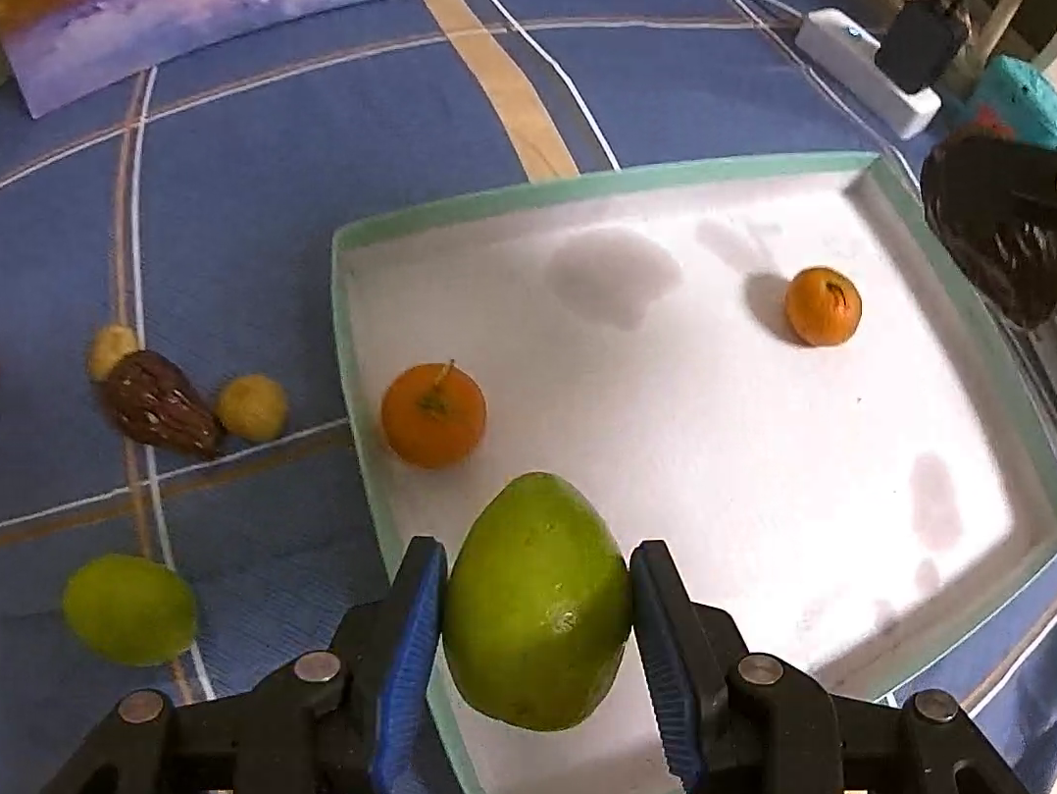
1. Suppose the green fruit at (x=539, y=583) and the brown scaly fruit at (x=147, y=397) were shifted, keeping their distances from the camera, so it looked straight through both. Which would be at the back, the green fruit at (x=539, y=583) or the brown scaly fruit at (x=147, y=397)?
the brown scaly fruit
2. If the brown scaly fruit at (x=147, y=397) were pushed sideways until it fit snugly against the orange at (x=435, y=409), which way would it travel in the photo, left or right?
right
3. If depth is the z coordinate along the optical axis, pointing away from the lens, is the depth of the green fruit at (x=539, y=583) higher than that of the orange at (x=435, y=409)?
no
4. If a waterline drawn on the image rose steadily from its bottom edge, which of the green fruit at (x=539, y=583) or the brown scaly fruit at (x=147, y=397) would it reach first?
the green fruit
